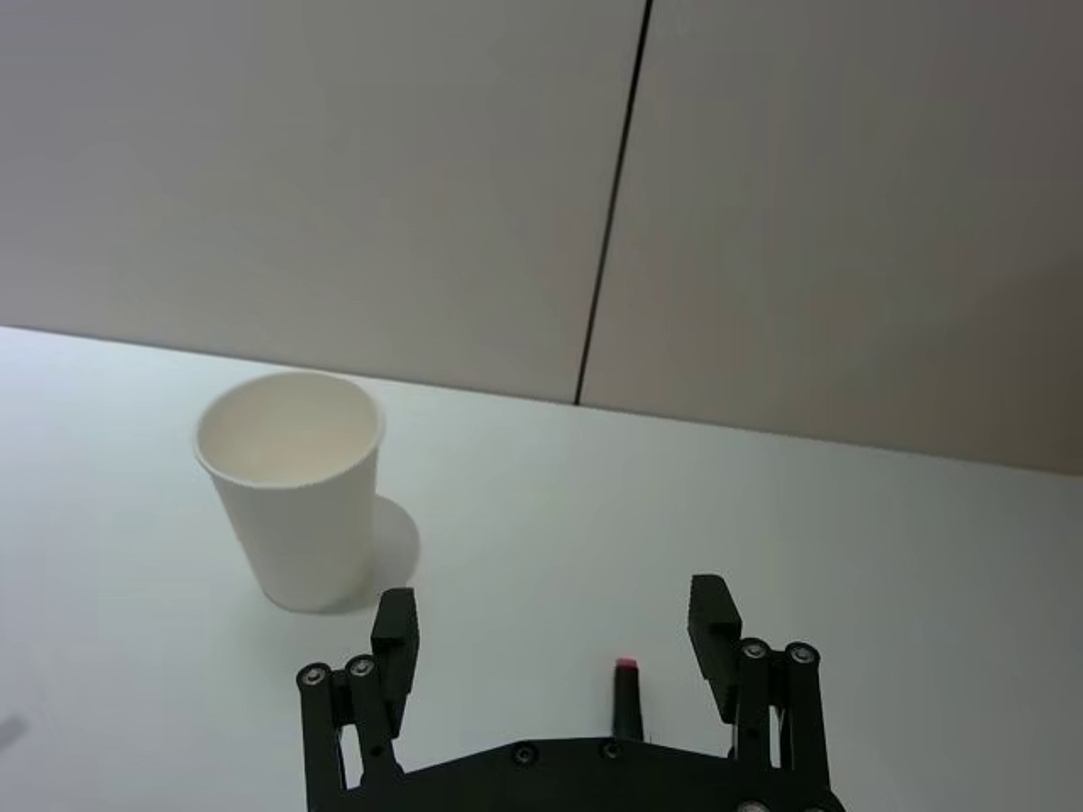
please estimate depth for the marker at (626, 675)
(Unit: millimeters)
I'd estimate 347mm.

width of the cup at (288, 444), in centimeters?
It measures about 7.8cm.

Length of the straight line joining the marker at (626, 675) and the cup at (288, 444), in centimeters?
Roughly 22.1cm.

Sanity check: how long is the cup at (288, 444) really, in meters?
I make the cup at (288, 444) about 0.128m.

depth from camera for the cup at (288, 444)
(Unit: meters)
Its depth is about 0.368m.

